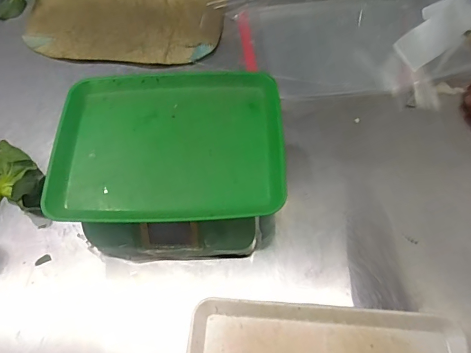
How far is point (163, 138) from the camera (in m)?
0.480
